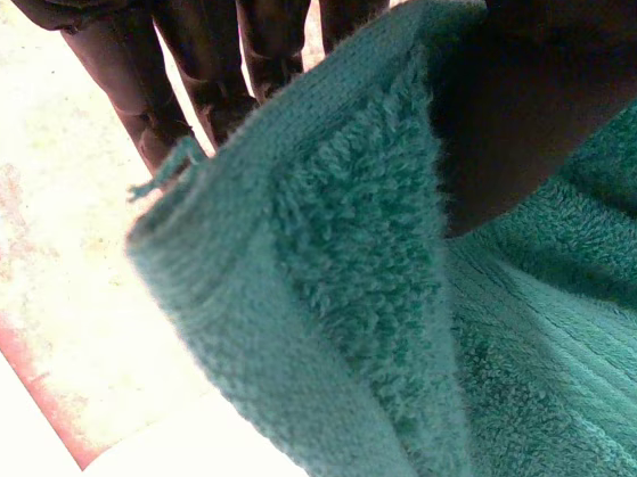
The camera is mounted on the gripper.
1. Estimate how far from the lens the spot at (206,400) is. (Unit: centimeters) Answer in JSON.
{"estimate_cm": 63.8}
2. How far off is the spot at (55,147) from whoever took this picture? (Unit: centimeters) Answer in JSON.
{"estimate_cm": 60.3}
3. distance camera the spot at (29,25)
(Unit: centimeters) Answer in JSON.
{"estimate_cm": 58.9}
